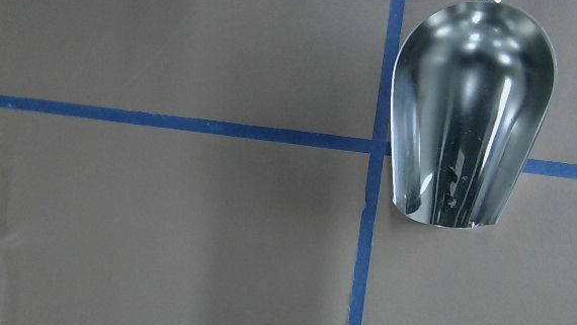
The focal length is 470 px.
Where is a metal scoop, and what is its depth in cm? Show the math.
Location: (471, 116)
Endpoints: (393, 71), (553, 78)
Span in pixels = √((553 - 393)² + (78 - 71)²) = 160 px
Actual span ≈ 9.7 cm
Depth = focal length × actual span / span in pixels = 470 × 9.7 / 160 = 28.5 cm
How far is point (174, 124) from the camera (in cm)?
35.1
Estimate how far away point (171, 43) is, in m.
0.350
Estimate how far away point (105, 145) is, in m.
0.357
